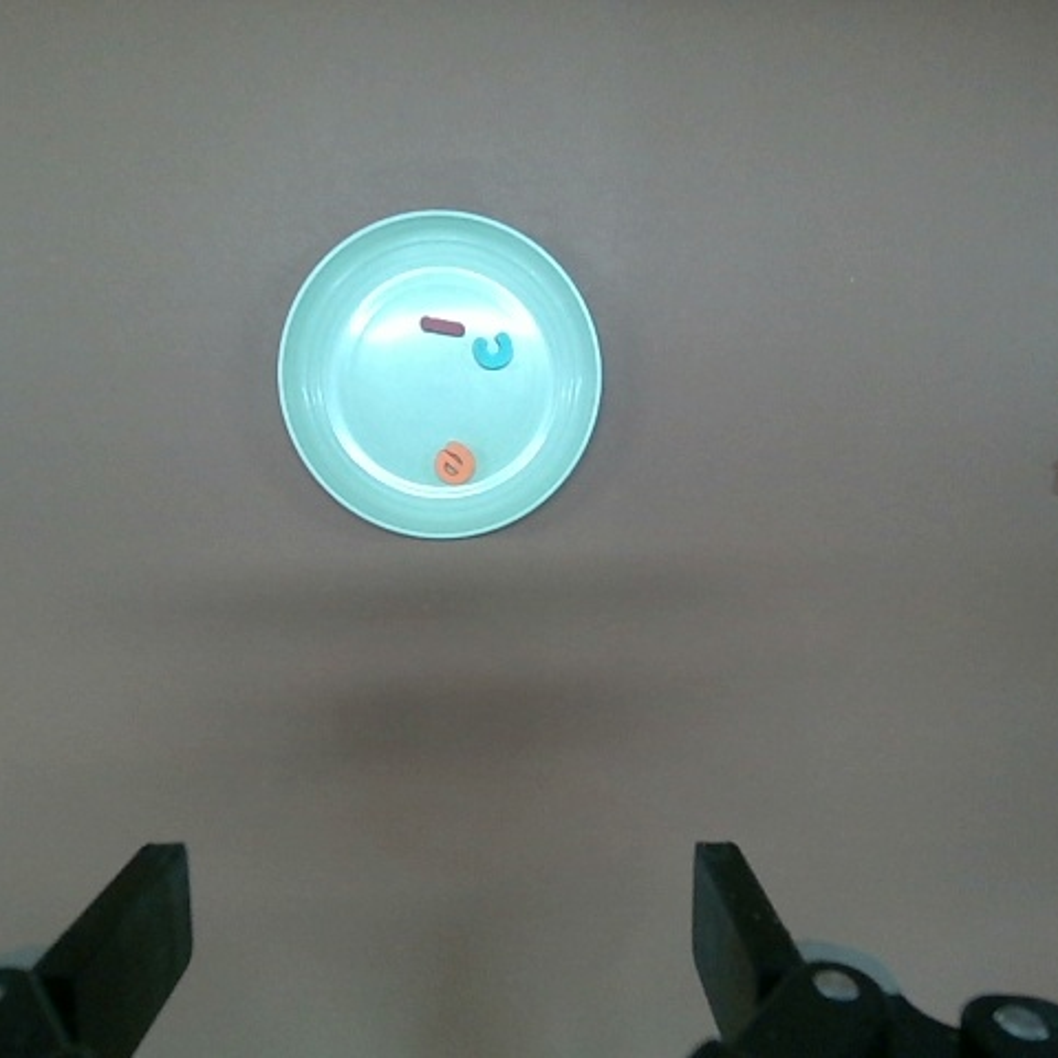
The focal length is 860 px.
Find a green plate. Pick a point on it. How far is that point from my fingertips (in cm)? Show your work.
Where the fingertips would meet: pixel (445, 861), depth ~ 16.4 cm
Green plate: pixel (360, 389), depth ~ 53.9 cm
Ahead = object depth - fingertip depth = 53.9 - 16.4 = 37.5 cm
Right of the fingertips ~ -7.7 cm
Down from the fingertips ~ -15.7 cm
Total distance = sqrt(ahead**2 + right**2 + down**2) = sqrt(37.5**2 + (-7.7)**2 + (-15.7)**2) = 41.4 cm
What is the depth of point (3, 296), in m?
0.53
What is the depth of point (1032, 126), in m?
0.53
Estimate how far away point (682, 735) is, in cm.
58.9
